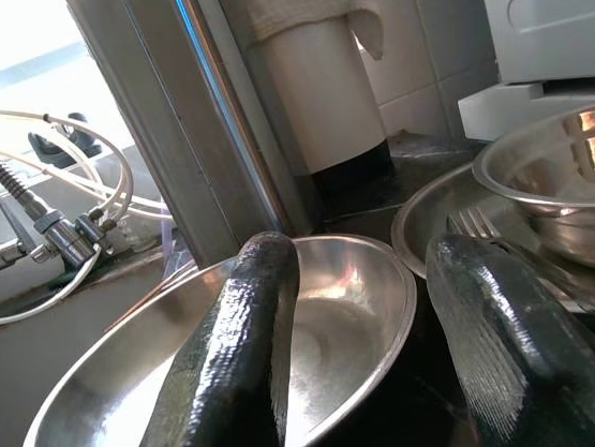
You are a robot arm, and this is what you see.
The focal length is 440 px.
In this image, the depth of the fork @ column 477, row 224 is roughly 9 in.
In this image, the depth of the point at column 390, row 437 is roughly 6 in.
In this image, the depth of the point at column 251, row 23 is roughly 14 in.
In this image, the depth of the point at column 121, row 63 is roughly 12 in.
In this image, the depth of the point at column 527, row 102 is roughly 16 in.
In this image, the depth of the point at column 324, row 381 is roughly 8 in.
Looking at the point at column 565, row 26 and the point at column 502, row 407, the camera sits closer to the point at column 502, row 407.
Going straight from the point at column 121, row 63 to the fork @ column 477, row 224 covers 10 in.
